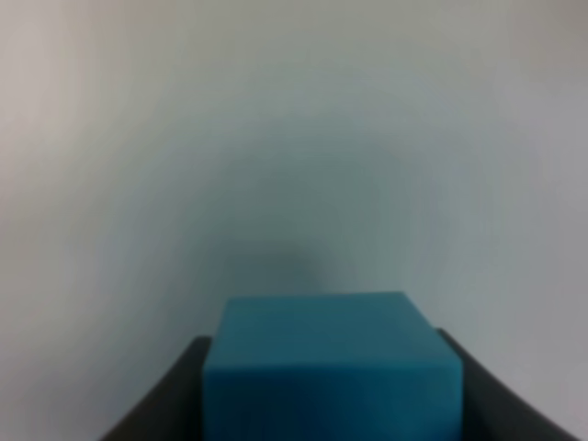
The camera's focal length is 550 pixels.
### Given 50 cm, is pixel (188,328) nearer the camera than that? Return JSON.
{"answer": true}

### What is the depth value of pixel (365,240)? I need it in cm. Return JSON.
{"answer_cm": 22.6}

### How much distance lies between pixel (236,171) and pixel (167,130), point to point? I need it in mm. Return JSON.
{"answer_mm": 29}

